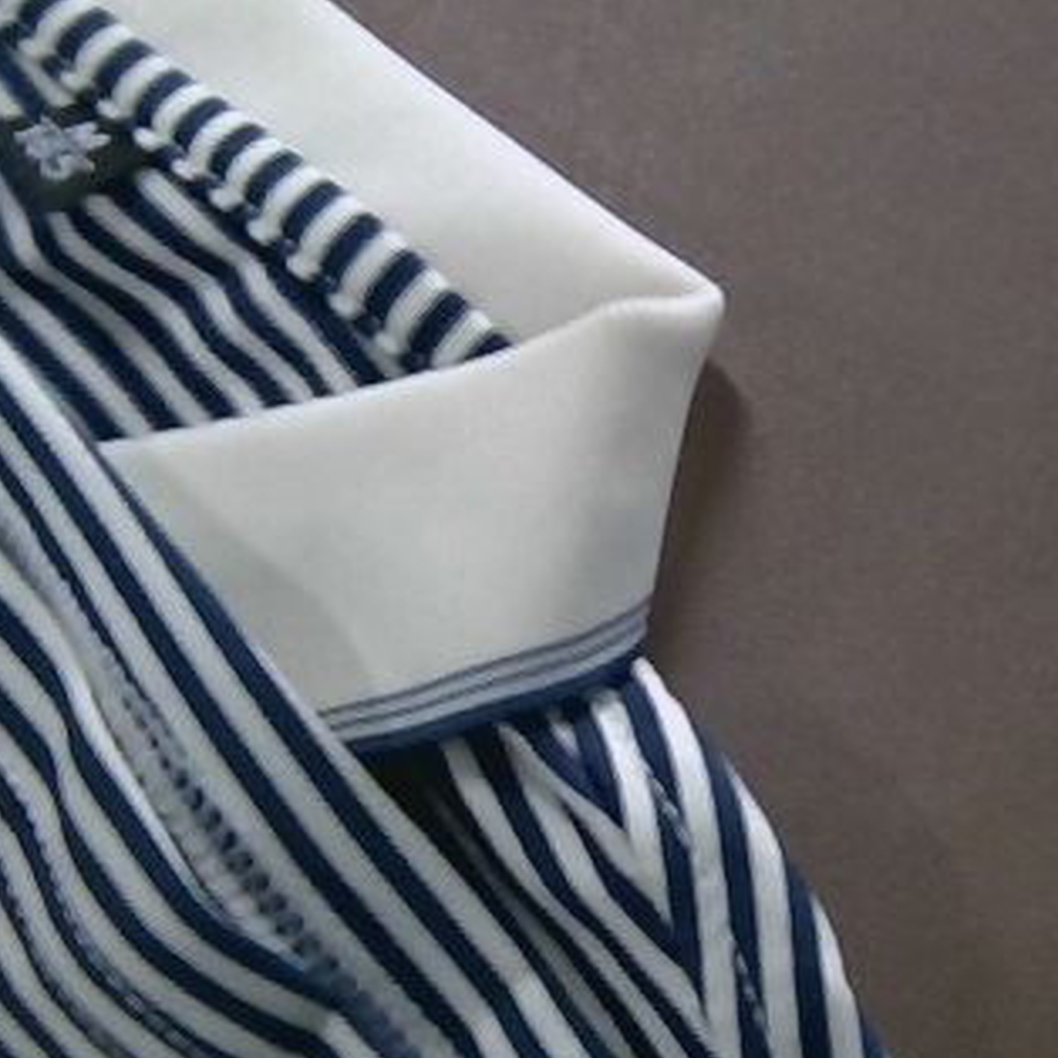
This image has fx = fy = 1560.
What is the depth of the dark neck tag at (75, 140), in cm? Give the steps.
Real span ≈ 1.4 cm
Endpoints: (11, 175), (112, 121)
Span in the image = sqrt((112 - 11)^2 + (175 - 121)^2) = 115 px
Depth = focal length * real span / span in the image = 1560 * 1.4 / 115 = 19.0 cm
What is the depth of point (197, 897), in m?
0.158
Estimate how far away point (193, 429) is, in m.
0.170
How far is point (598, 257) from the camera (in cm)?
17.5
